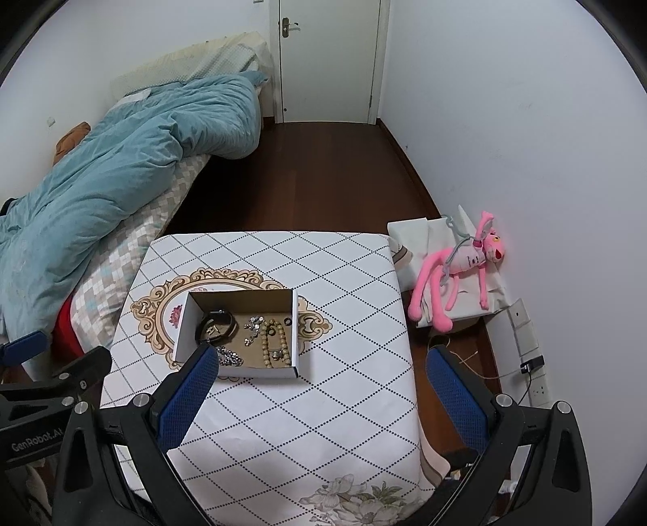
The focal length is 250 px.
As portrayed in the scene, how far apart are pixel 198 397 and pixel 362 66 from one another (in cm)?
231.5

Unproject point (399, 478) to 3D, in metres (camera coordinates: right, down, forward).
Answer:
(0.114, 0.300, 0.263)

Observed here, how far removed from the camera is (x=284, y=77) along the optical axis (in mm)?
1591

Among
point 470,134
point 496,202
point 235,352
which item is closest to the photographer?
point 235,352

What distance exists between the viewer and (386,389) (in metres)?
0.349

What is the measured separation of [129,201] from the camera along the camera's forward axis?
0.473 m

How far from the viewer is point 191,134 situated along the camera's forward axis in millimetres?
653

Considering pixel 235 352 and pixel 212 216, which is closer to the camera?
pixel 235 352

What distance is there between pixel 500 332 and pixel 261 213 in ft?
3.925

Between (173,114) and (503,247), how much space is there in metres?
1.162

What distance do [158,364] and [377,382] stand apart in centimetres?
37.5

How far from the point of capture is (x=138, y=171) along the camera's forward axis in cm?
47.3

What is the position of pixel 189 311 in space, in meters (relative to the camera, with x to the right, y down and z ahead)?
(-0.213, 0.059, 0.360)

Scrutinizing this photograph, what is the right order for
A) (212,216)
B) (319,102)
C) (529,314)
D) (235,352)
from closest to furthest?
1. (235,352)
2. (529,314)
3. (212,216)
4. (319,102)

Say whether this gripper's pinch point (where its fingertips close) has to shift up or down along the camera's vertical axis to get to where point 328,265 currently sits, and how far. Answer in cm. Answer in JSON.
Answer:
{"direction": "up", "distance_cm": 5.6}

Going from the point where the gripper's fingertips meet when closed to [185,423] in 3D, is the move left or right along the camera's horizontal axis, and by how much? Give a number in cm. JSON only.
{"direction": "left", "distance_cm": 5.1}

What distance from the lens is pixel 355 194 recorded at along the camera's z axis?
1344 mm

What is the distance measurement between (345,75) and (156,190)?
1890mm

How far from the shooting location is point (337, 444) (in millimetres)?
301

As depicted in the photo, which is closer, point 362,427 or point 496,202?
point 362,427

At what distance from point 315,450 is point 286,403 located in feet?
0.277

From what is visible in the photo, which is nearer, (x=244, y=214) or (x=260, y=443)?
(x=260, y=443)

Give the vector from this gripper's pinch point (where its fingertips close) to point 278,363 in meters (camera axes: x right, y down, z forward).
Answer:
(-0.068, 0.102, 0.240)

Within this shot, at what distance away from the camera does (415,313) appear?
69.6cm

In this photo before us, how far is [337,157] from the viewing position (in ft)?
5.196

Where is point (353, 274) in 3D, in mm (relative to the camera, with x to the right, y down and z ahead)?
(61, 0, 474)

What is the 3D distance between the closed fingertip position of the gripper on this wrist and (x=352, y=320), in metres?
0.297
